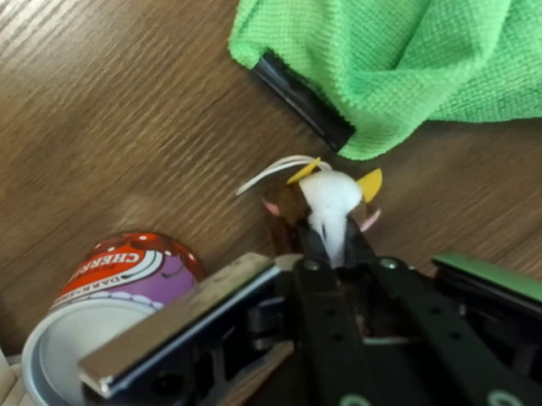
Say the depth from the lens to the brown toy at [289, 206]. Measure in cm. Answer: 17.2
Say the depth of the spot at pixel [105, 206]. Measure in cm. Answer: 19.6
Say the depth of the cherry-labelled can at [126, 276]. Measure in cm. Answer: 16.1
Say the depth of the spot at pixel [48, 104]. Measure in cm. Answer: 17.7
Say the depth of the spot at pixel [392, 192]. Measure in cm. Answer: 20.0
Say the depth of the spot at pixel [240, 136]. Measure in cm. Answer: 18.8
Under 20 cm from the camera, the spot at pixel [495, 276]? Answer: yes
